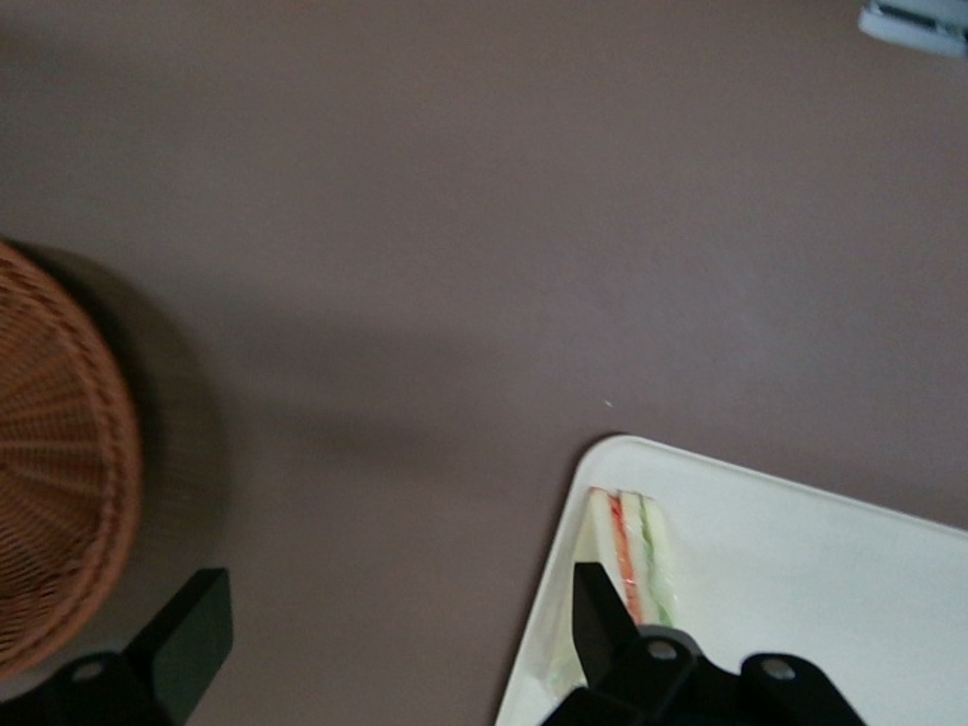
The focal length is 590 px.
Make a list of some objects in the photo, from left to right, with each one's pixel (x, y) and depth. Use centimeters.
- brown wicker basket: [70, 442]; 37.7 cm
- wrapped sandwich: [626, 533]; 39.7 cm
- white tray: [876, 598]; 40.6 cm

